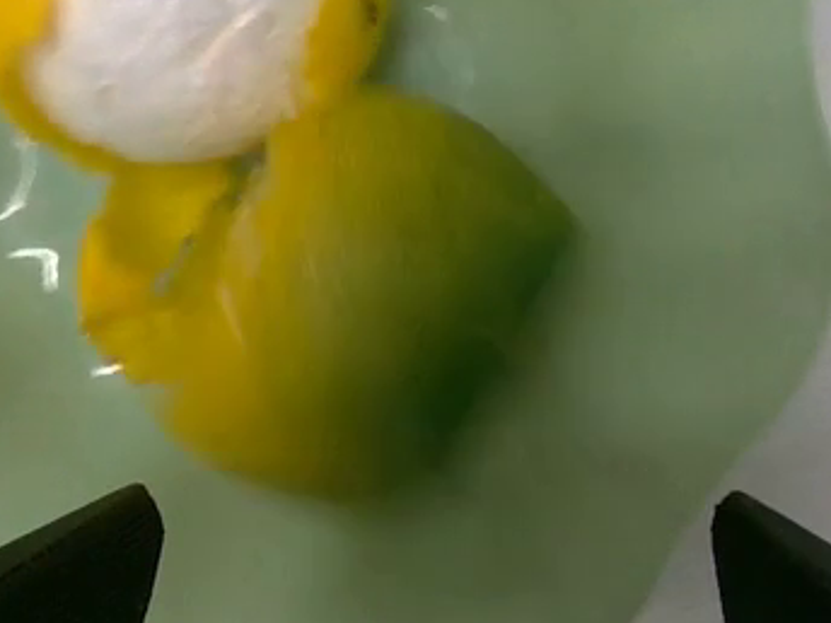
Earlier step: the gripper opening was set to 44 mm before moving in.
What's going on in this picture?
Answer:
A gripper's two dark tips point toward a blurry yellow-and-green object, with a white-and-yellow one beside it, on a shiny pale green surface.
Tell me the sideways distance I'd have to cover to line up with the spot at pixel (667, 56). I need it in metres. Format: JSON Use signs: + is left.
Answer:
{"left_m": -0.037}
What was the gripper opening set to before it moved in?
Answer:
The gripper opening was set to 44 mm.
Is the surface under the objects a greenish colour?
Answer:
Yes, the surface beneath them is a pale green.
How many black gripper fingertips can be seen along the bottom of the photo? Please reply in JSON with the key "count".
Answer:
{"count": 2}
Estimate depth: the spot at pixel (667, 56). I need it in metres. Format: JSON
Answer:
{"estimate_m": 0.154}
